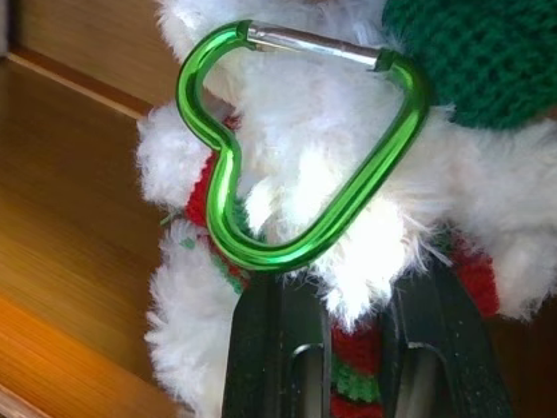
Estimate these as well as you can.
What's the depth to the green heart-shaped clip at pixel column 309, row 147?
3.2 inches, roughly.

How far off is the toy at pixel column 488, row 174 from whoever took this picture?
That's 3.3 inches.

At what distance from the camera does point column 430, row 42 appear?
Approximately 3.3 inches.

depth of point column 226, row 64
3.9 inches or so.

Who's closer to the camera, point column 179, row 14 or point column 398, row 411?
Point column 398, row 411 is nearer.

